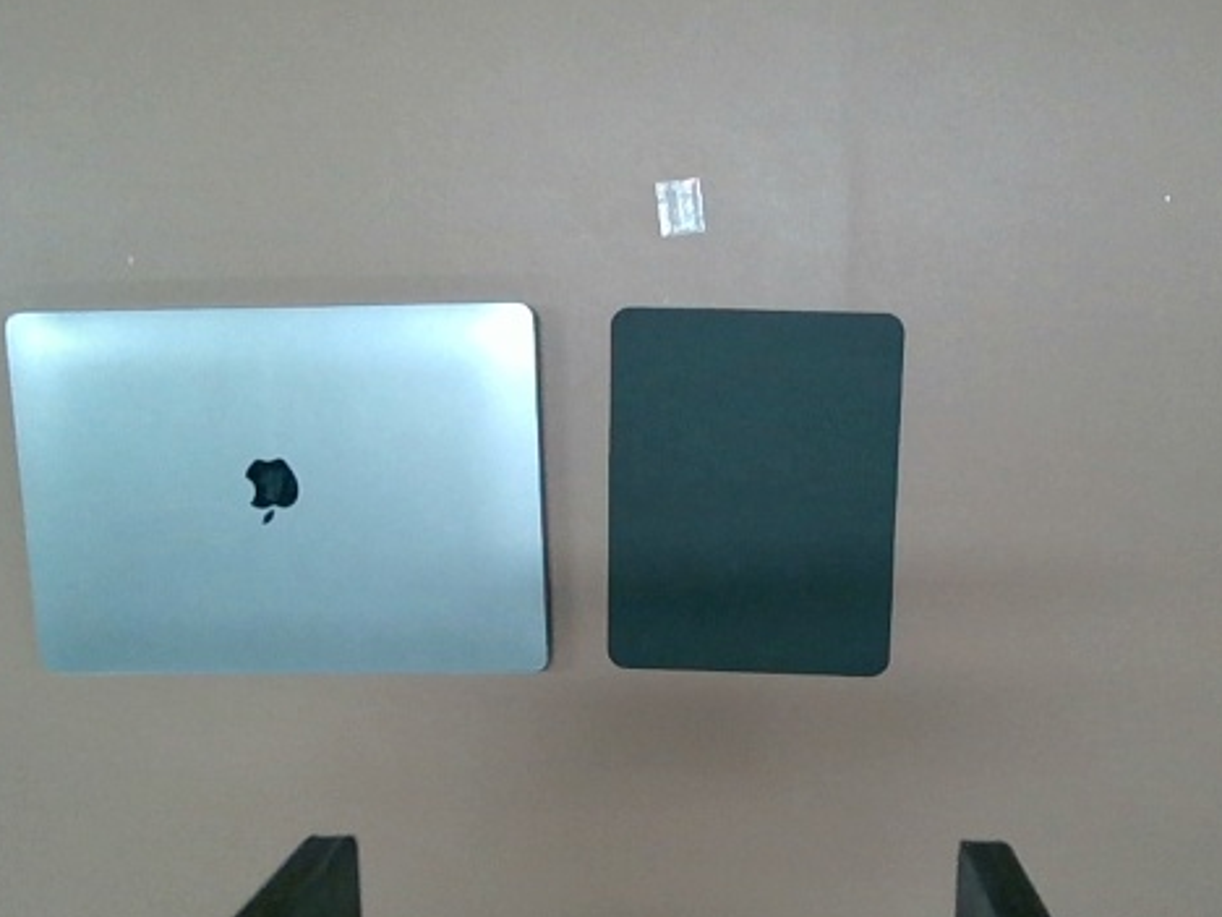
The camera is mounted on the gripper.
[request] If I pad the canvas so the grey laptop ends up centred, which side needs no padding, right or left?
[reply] right
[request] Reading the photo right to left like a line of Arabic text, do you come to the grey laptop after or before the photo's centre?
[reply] after
